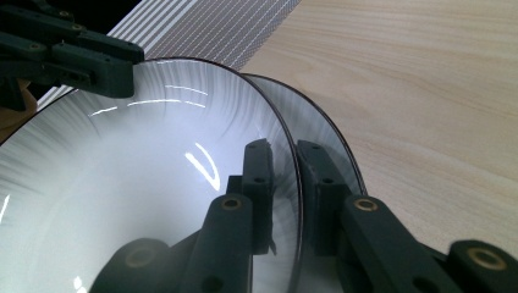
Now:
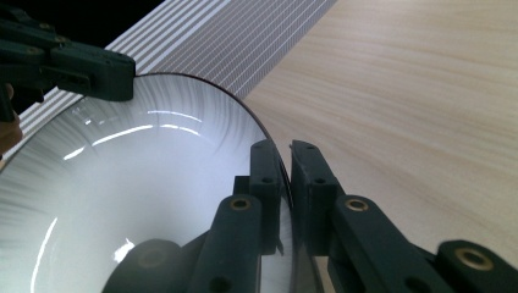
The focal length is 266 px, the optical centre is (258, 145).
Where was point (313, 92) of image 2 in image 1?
[340, 22]
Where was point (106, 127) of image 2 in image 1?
hidden
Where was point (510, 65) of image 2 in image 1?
out of view
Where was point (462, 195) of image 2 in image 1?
out of view
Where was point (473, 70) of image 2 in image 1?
out of view
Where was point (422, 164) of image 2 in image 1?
[473, 74]
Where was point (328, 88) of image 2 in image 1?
[357, 16]
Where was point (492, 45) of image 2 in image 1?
out of view
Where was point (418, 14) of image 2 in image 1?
out of view
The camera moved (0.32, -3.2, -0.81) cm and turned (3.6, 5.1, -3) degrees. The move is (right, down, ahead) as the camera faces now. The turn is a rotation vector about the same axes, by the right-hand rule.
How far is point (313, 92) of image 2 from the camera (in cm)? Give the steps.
In image 1: (340, 22)
Lens distortion: small
Without the rotation = (340, 22) rotated by (-3.6, -5.1, 3) degrees = (319, 48)
Parallax in y = 48 - 92 = -44 px
Pixels from centre = 48 - 145 = -97 px
Depth = (focal length * move down - pixels from centre * move ahead) / parallax = (266 * (-3.2) - (-97) * (-0.81)) / (-44) = (-851.2 - 78.57) / (-44) = -929.77 / (-44) = 21.1 cm
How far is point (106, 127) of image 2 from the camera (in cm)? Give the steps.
In image 1: hidden, so can't triangulate
Depth by eye ~ 19.0 cm
